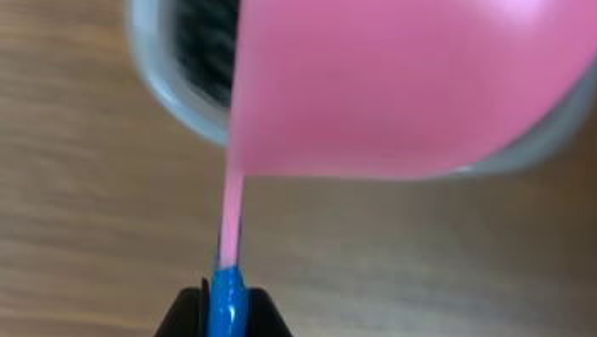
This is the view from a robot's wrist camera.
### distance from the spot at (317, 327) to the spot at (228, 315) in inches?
8.5

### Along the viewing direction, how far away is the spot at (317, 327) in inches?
11.2

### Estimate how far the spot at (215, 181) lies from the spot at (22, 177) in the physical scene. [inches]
3.3

